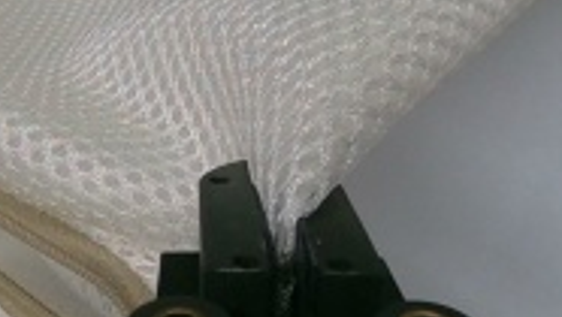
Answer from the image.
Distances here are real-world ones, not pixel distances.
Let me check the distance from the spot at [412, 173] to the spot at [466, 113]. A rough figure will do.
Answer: Around 1 inch
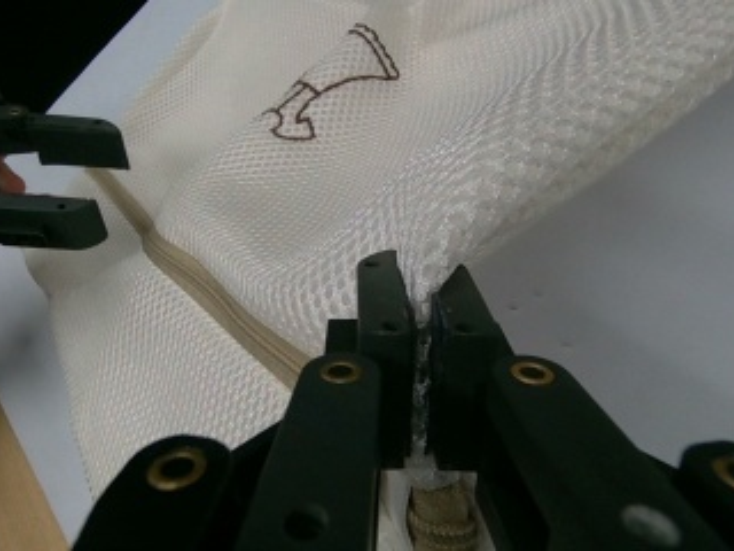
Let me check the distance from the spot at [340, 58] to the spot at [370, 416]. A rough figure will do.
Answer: Around 10 inches
